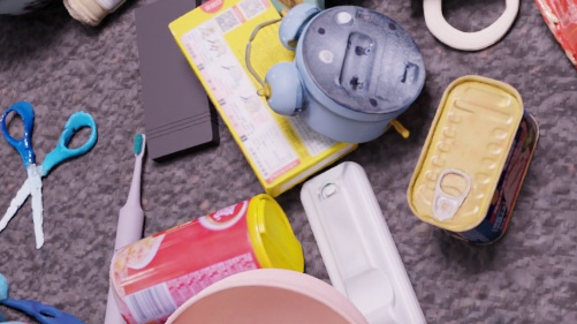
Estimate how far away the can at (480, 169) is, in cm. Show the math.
Edges: (505, 82), (449, 233)
Physical size ~ 10.4 cm
Apparent size = sqrt((505 - 449)**2 + (233 - 82)**2) = 161 px
Focal length ~ 1060 px
Depth = focal length * physical size / apparent size = 1060 * 10.4 / 161 = 68.5 cm
